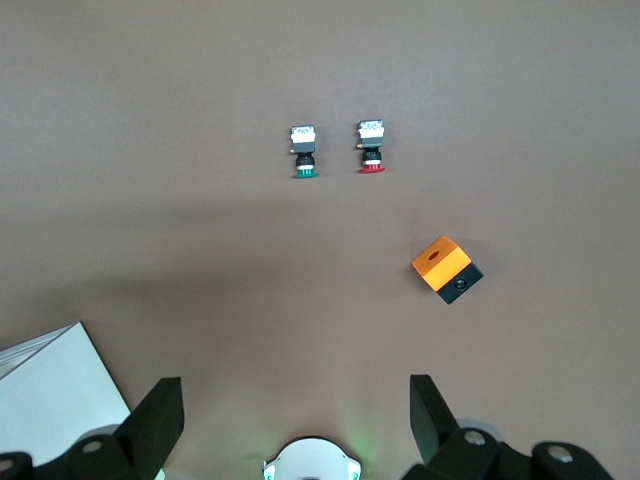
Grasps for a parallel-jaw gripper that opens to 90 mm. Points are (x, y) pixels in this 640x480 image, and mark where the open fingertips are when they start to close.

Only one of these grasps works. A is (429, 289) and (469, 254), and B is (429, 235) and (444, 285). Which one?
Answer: A

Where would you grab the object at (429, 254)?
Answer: [[425, 288], [469, 251]]

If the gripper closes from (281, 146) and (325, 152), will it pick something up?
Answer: Yes

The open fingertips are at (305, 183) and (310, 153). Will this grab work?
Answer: No

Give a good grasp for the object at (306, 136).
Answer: [[287, 153], [322, 150]]

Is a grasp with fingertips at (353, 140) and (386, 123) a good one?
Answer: Yes

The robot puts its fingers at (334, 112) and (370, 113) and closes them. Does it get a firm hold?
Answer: No

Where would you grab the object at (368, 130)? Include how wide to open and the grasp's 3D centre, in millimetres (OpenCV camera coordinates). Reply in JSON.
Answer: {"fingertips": [[354, 147], [386, 145]], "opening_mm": 51, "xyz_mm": [75, -148, 604]}

